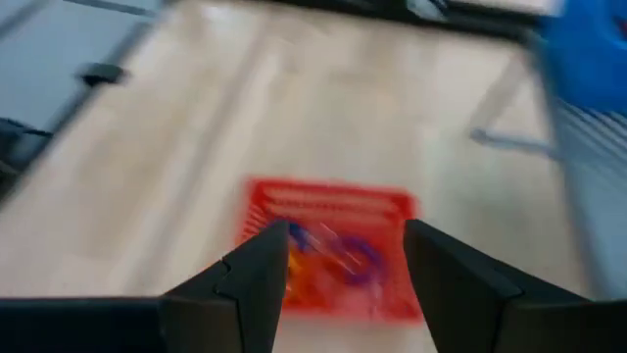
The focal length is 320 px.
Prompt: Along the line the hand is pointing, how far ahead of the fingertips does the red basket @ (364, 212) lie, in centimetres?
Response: roughly 18.2 centimetres

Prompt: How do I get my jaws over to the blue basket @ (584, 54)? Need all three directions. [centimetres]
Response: right 17.5 centimetres; up 5.9 centimetres; forward 13.8 centimetres

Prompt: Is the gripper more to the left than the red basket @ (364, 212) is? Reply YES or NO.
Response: YES

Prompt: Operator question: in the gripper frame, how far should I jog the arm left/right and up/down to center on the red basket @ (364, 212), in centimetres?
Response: right 3.8 centimetres; down 8.4 centimetres

